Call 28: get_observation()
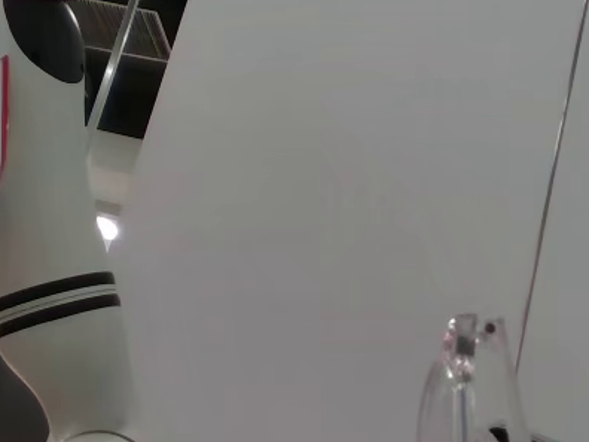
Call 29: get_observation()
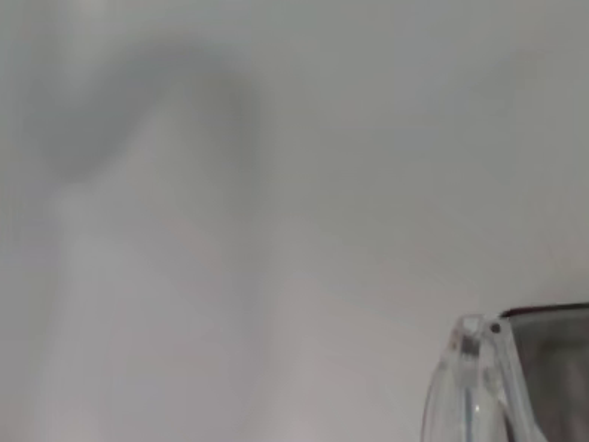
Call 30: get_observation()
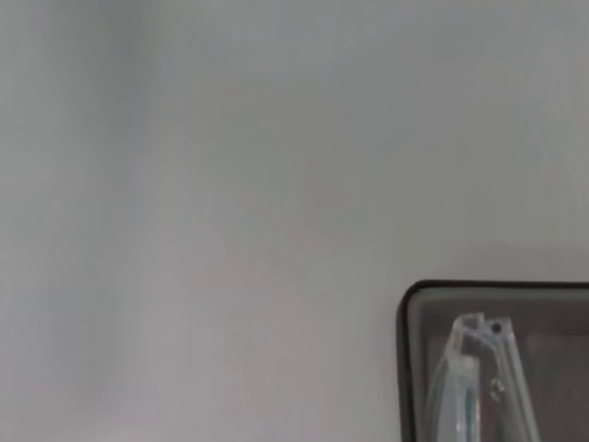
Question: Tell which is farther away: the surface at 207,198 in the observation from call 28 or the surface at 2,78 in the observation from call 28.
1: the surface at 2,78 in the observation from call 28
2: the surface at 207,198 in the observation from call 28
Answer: 2

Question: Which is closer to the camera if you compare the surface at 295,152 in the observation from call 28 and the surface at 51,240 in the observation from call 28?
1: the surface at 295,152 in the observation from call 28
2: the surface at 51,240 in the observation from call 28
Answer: 2

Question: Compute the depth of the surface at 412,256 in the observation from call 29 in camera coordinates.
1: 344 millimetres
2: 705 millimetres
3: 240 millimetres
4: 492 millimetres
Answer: 1

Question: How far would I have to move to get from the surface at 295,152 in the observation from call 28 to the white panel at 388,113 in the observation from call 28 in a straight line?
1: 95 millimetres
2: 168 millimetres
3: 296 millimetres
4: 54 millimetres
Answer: 1

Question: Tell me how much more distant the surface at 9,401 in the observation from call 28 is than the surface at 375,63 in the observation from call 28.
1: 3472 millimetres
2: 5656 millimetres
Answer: 1

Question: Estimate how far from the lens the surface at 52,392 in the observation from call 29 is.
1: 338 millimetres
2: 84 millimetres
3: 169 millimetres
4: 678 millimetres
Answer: 1

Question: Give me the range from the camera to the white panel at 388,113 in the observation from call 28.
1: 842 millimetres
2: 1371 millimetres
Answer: 1

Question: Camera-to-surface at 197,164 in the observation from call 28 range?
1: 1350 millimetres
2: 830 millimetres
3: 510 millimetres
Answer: 2

